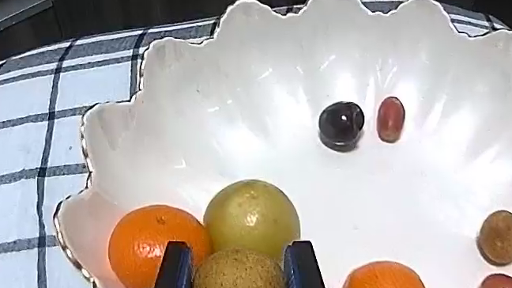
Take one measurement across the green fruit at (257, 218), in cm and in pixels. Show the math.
Real size ≈ 4.4 cm
Endpoints: (206, 210), (298, 225)
Size in pixels = sqrt((298 - 206)^2 + (225 - 210)^2) = 93 px
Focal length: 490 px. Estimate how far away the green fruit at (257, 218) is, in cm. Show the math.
Distance from the camera = focal length * real size / size in pixels = 490 * 4.4 / 93 = 23.2 cm
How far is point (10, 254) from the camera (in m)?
0.256
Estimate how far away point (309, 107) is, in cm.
31.3
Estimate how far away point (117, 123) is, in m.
0.251
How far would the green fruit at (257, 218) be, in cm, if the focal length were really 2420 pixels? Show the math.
Distance from the camera = focal length * real size / size in pixels = 2420 * 4.4 / 93 = 114.5 cm
